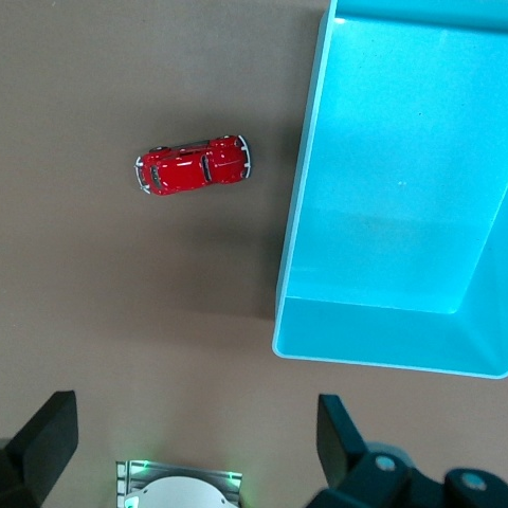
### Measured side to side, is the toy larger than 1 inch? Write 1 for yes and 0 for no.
1

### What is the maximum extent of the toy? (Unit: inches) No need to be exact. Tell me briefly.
Lengthwise, the toy comes in at around 5 inches.

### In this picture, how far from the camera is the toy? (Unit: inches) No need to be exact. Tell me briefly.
The camera sees the toy at a depth of 16 inches.

